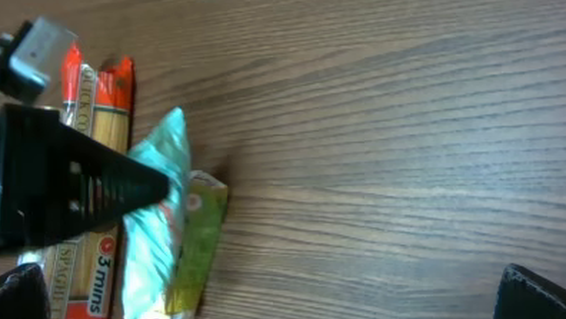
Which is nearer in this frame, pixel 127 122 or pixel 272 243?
pixel 272 243

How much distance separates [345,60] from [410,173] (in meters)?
0.11

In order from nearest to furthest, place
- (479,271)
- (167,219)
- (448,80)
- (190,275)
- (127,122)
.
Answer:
(167,219) < (479,271) < (448,80) < (190,275) < (127,122)

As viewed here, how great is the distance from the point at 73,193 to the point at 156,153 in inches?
2.73

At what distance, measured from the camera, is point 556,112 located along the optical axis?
0.34 m

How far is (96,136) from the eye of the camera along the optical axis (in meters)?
0.45

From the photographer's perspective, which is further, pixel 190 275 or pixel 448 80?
pixel 190 275

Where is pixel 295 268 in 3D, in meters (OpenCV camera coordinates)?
(0.010, 0.089, 0.394)

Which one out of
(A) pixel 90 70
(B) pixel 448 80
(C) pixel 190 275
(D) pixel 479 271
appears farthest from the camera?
(A) pixel 90 70

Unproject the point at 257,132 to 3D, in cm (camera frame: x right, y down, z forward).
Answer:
(-2.3, -2.5, 42.4)

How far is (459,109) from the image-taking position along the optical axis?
36.0 centimetres

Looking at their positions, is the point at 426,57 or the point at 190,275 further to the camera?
the point at 190,275

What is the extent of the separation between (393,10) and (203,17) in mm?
193

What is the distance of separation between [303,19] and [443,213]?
20.9cm

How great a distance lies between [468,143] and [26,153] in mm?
297

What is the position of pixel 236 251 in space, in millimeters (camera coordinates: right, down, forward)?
(-41, 80, 417)

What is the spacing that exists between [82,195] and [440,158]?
0.26 metres

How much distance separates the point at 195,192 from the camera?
38.3cm

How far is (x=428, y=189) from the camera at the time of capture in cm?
36.1

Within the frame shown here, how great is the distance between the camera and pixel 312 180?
39.8 centimetres

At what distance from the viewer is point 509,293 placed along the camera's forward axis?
0.09 meters

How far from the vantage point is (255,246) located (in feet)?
1.35

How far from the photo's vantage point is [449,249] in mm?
351
